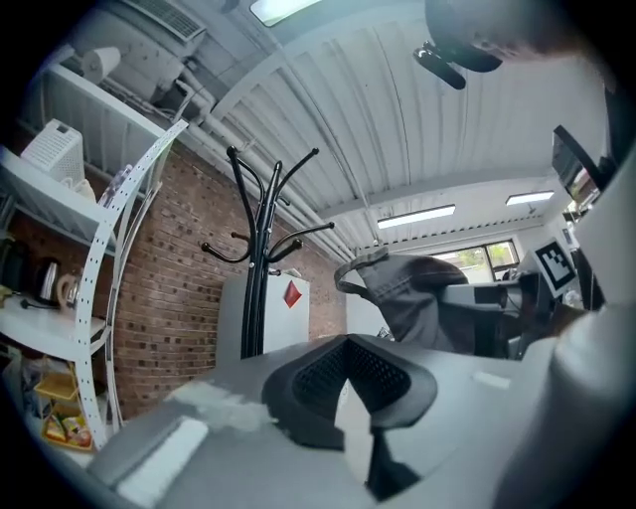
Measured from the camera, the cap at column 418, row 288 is 17 cm away.
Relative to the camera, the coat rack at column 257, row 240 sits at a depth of 35 cm.
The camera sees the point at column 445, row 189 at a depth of 156 cm.
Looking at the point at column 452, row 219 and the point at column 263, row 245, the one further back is the point at column 452, row 219.
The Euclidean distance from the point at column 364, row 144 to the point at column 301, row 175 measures 84 cm.
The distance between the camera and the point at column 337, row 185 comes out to 193 cm.
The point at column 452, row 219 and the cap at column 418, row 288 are 346 cm apart.
